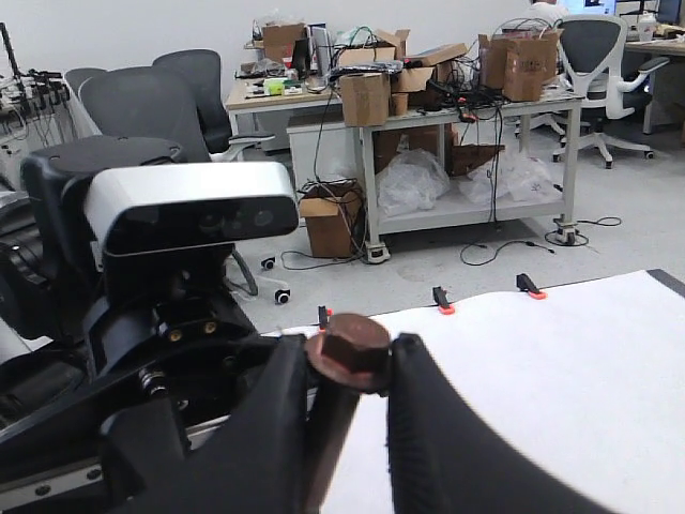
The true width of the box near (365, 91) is 0.19 metres.
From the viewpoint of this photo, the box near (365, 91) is 2.10 metres away.
